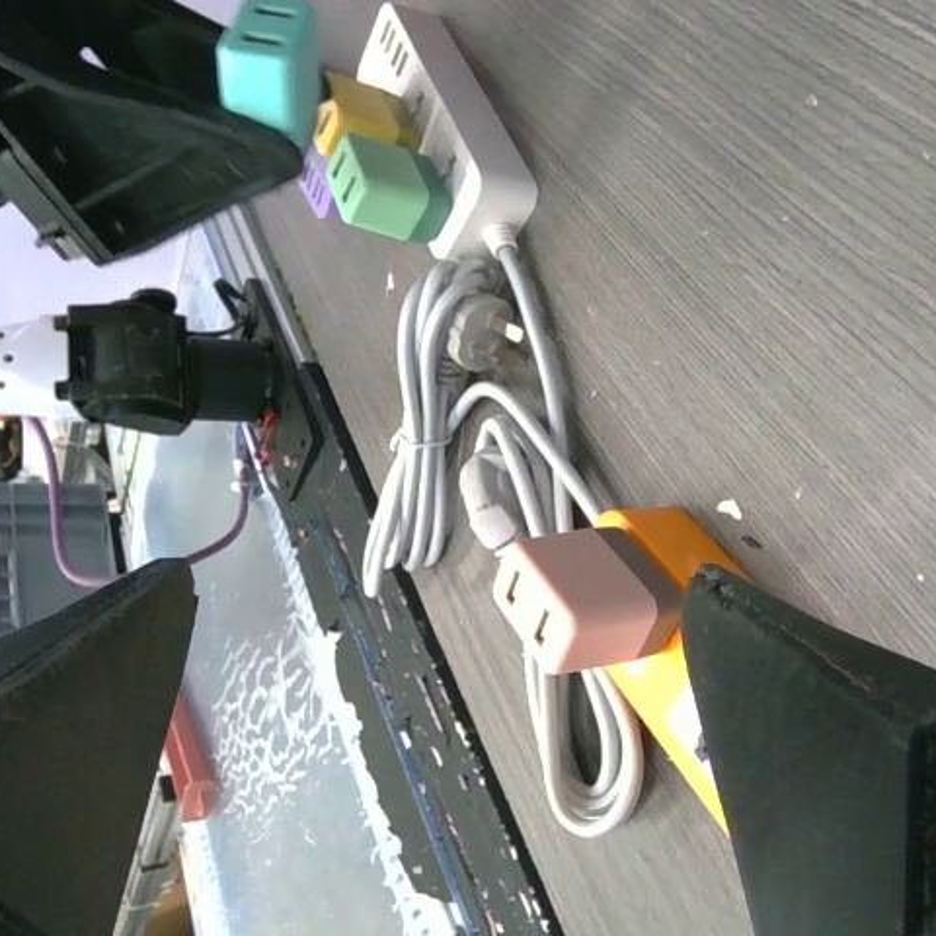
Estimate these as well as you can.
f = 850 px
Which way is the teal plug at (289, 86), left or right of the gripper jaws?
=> left
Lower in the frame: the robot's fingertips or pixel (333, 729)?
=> pixel (333, 729)
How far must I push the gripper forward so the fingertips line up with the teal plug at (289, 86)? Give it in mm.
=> 187 millimetres
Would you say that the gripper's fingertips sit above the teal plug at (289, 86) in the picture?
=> no
